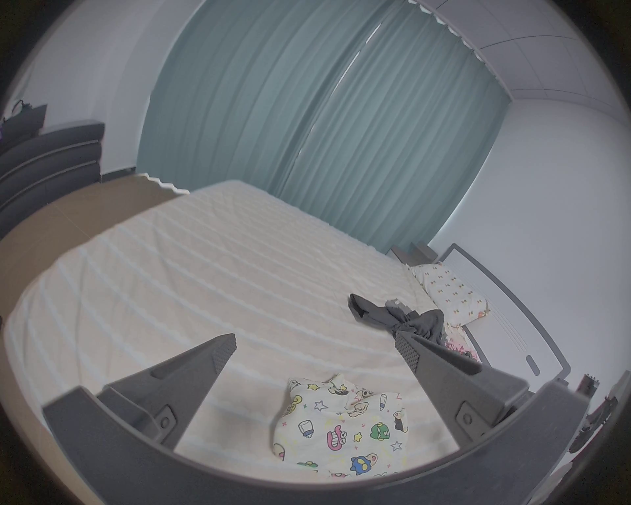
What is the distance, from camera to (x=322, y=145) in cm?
125.8

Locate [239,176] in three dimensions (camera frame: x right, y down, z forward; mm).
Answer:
(-666, -677, 1375)

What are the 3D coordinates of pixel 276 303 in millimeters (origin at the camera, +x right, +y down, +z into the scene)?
(-107, 143, 462)

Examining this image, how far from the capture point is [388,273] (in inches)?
43.53

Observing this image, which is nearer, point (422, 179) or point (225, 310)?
point (225, 310)

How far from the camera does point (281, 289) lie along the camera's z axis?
1.704ft

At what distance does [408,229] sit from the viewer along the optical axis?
66.99 inches

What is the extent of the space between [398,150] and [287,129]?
0.962m

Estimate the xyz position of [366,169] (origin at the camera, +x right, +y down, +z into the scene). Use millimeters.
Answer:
(453, -720, 1356)

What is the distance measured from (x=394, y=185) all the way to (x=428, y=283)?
912 mm

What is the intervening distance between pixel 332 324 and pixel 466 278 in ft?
4.652

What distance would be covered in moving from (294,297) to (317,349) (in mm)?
175

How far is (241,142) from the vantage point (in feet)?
4.049

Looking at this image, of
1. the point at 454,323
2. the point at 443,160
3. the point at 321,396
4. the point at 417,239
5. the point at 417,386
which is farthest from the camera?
the point at 417,239

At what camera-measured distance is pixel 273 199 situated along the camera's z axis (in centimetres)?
118.0

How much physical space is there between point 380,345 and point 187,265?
2.096 feet

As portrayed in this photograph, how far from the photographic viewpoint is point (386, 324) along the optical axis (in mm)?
541

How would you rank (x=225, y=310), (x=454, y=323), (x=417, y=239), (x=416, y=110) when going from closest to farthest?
(x=225, y=310) → (x=454, y=323) → (x=416, y=110) → (x=417, y=239)

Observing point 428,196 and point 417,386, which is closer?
point 417,386

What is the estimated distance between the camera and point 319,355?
0.388 metres

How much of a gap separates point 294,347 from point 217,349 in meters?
0.360

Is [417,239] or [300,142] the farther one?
[417,239]

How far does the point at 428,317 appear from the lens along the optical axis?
23.41 inches
